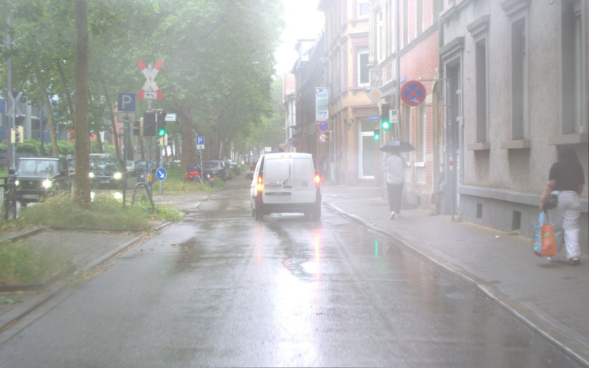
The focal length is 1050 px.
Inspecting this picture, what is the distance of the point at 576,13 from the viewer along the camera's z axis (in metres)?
15.5

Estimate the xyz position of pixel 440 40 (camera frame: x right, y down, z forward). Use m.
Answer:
(3.86, -3.64, 27.56)

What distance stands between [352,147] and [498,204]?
115 feet

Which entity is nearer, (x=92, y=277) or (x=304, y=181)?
(x=92, y=277)

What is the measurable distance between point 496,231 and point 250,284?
796cm

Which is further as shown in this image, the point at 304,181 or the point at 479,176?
the point at 304,181

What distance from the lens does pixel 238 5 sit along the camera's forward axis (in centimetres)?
5920

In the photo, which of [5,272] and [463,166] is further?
[463,166]

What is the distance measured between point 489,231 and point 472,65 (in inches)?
191

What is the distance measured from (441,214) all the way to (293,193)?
400 centimetres

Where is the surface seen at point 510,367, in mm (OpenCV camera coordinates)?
(1668, 1420, 8031)

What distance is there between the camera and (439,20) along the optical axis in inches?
1086

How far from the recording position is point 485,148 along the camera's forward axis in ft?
69.4

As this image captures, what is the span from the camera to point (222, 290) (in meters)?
12.3

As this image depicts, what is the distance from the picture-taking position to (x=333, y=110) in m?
65.1

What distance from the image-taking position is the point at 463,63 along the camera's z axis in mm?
24607

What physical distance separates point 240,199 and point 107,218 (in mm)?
6638

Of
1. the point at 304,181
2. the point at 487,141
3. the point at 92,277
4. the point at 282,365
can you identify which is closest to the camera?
the point at 282,365

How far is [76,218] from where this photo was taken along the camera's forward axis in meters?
20.8

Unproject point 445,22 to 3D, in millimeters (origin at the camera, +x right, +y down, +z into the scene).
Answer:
(3824, -3910, 26227)

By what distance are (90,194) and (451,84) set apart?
30.2 ft

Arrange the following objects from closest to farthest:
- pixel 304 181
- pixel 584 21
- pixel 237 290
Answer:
1. pixel 237 290
2. pixel 584 21
3. pixel 304 181

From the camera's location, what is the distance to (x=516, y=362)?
8.24 metres
